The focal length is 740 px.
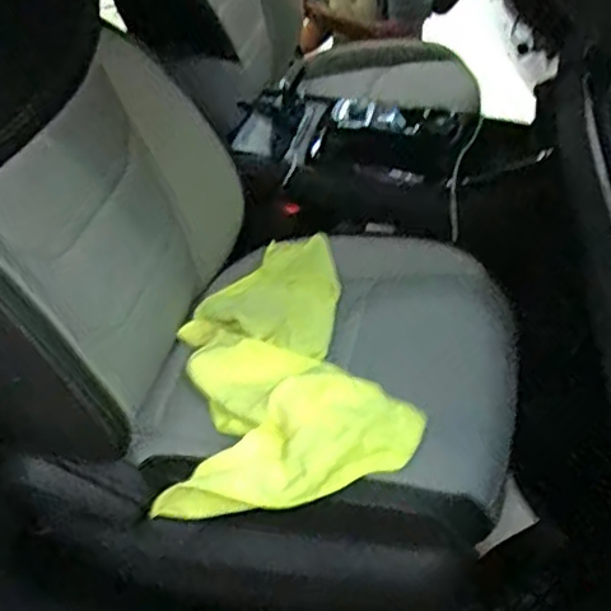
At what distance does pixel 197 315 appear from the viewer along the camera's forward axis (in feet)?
3.649

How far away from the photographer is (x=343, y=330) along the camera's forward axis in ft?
3.617

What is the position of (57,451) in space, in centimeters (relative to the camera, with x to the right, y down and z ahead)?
(-30.1, 17.7, 90.7)

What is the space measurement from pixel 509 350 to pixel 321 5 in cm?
144.6

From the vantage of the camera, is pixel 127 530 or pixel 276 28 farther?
pixel 276 28

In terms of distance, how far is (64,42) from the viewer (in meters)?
0.765

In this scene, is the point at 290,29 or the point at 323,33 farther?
the point at 323,33

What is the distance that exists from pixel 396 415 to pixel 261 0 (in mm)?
1077

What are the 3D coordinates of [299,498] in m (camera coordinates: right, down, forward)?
(-0.006, 0.205, 0.789)

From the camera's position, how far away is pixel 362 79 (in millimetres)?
1622

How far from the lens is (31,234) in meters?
0.809

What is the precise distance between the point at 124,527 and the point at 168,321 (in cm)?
29.1

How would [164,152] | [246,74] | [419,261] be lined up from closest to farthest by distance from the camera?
1. [164,152]
2. [419,261]
3. [246,74]

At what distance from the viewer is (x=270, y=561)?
0.941 meters

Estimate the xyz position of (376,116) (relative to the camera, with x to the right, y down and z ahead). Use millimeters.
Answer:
(117, -313, 1238)

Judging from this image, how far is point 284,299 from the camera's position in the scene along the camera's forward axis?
1.015m

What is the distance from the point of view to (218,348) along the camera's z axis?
3.322ft

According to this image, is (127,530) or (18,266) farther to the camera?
(127,530)

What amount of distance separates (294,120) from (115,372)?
556 mm

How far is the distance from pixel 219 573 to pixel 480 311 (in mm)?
531

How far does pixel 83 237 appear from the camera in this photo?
2.960 feet

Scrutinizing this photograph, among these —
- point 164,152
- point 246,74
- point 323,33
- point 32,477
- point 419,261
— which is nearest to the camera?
point 32,477

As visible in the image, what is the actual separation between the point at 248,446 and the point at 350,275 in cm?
37.7
